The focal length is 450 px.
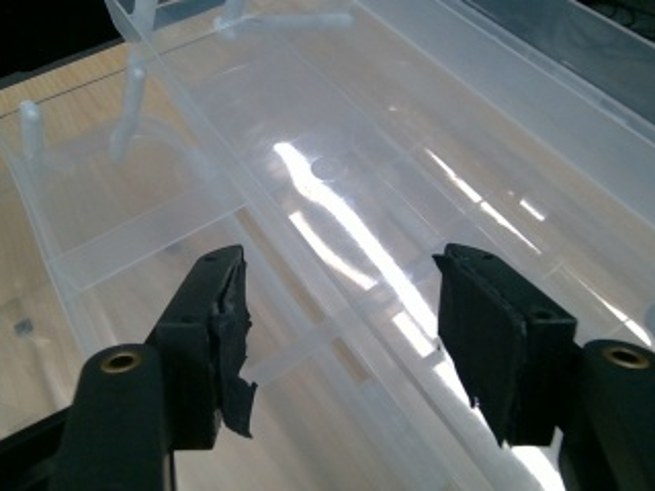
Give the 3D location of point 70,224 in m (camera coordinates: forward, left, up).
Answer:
(0.358, 0.213, 0.018)

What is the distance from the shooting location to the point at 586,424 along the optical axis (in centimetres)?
6.6

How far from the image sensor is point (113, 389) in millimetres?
59

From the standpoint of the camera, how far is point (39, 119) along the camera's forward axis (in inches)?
8.78

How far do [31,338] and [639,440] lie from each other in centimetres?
35.8

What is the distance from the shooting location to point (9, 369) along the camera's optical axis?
296 millimetres

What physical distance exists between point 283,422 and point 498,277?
0.762 feet

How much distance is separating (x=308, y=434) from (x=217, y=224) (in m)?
0.177

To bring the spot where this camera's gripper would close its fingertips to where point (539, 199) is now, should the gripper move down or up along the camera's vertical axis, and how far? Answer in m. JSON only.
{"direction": "up", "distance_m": 0.044}

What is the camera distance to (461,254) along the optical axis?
9.6 cm

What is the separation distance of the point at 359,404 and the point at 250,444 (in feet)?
0.240

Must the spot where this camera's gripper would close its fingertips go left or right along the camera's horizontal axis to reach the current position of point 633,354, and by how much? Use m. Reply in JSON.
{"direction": "right", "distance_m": 0.042}

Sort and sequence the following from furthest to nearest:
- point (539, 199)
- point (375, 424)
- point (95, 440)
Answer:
point (539, 199)
point (375, 424)
point (95, 440)

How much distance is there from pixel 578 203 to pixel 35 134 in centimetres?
38.9

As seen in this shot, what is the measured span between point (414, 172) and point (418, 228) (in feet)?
0.180

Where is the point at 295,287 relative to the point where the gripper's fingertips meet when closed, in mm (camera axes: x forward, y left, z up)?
(222, 27, -25)

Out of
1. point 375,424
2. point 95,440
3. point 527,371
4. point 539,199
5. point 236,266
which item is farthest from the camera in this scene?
point 539,199

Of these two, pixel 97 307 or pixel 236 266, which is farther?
pixel 97 307

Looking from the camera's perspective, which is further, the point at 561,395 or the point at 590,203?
the point at 590,203

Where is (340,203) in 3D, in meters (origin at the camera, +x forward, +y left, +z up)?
(0.363, -0.010, 0.034)

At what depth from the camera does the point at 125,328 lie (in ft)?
1.027

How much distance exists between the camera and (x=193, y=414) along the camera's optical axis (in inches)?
2.81

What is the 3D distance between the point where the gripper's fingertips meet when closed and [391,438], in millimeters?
206

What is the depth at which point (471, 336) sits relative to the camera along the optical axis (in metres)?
0.087

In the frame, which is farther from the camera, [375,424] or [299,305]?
[299,305]

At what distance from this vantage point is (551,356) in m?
0.072

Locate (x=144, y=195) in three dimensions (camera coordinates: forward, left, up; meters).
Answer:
(0.375, 0.158, 0.043)
